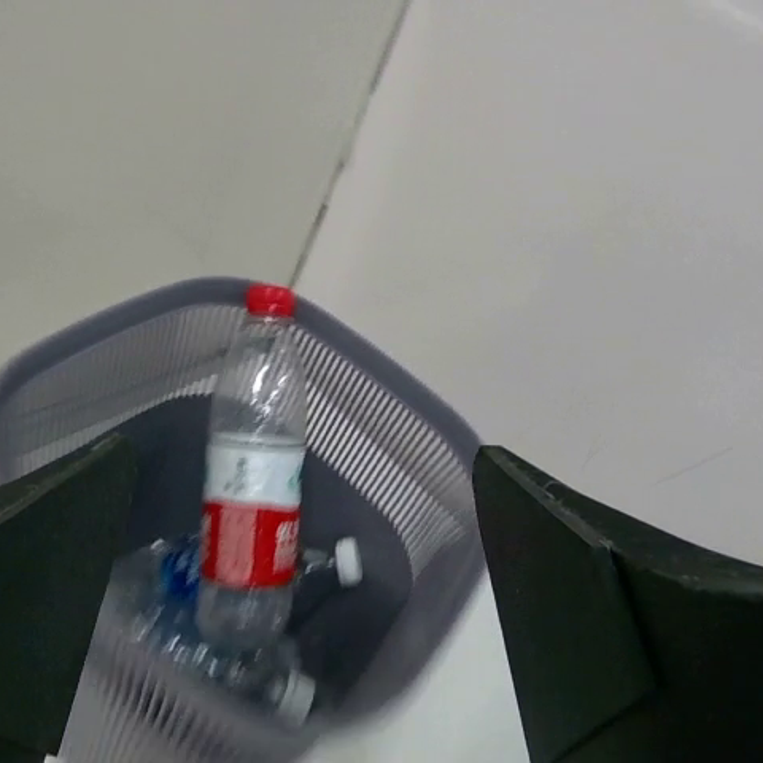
The bottle located at [256, 414] left or right of gripper?
left
If the gripper moves to the left, does it get farther from the red label located at [250, 539]?
Nope.
